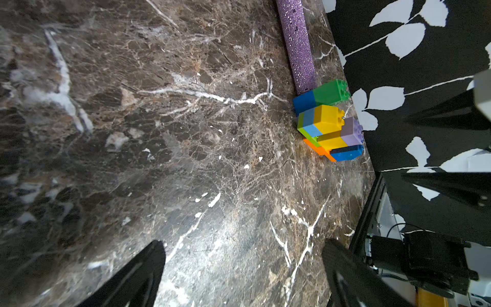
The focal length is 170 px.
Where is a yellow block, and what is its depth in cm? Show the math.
Pixel: (328, 115)
Edge pixels: (313, 118), (343, 121)
Span in pixels = sqrt((343 - 313)^2 + (121 - 118)^2) = 30 px
Physical span: about 4.5 cm
Depth = focal length * physical span / span in pixels = 170 * 4.5 / 30 = 25.5 cm
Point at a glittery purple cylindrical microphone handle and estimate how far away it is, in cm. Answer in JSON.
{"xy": [302, 80], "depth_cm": 30.7}
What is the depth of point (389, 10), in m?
0.48
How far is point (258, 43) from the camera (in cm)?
27.7
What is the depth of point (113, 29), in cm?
14.9
